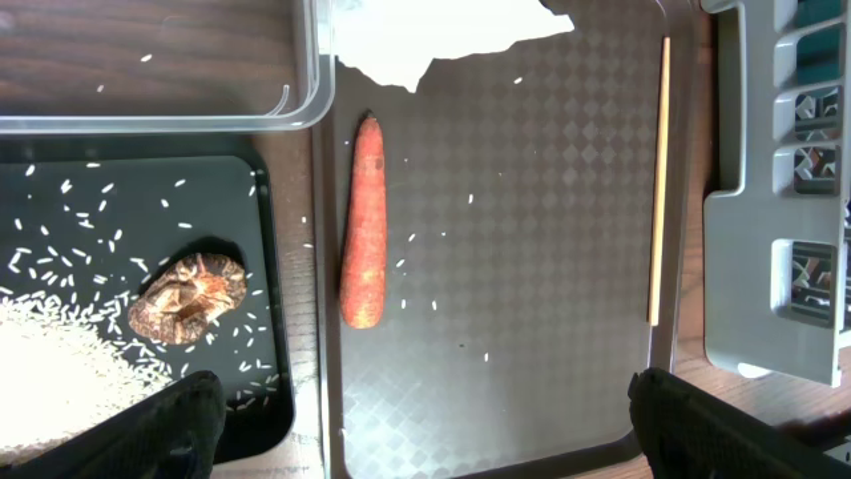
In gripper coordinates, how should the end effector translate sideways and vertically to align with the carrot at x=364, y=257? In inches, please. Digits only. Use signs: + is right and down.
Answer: (-1.6, 2.3)
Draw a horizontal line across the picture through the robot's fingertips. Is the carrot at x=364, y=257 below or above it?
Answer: above
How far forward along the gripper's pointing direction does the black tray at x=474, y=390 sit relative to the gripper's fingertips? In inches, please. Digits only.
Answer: 7.1
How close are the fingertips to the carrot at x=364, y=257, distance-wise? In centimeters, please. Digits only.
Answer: 18.7
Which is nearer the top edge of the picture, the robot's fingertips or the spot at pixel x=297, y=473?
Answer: the robot's fingertips
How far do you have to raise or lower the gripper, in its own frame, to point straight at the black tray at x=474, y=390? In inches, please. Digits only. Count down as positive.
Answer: 7.1
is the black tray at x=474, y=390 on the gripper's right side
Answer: yes
